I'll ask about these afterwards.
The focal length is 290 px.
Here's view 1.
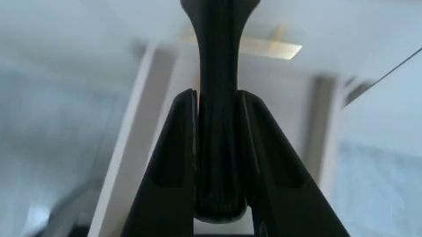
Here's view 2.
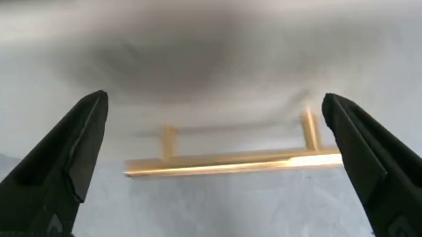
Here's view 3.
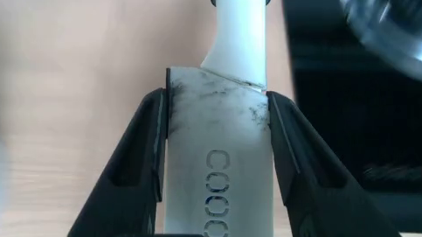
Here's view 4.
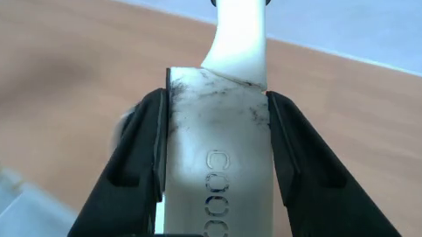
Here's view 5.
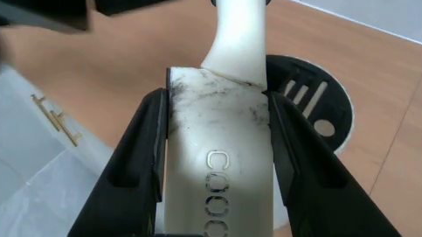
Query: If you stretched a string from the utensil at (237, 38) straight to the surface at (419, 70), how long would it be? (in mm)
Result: approximately 572 mm
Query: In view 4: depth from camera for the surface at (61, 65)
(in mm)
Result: approximately 691 mm
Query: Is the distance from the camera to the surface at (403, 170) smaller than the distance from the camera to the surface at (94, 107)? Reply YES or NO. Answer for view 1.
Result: YES
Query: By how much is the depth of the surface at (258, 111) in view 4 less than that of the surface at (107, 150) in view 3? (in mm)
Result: 126 mm
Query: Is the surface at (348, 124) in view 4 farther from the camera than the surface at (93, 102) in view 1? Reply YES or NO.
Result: NO
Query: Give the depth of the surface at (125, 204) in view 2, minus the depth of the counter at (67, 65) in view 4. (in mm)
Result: -94 mm
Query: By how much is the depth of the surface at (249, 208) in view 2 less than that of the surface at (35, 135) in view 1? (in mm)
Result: 496 mm
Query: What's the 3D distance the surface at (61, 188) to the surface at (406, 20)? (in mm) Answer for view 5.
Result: approximately 1401 mm
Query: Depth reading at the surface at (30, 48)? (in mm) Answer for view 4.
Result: approximately 746 mm
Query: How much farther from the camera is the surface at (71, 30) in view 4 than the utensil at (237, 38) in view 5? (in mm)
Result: 646 mm
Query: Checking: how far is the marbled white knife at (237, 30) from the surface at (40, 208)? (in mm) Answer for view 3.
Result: approximately 235 mm
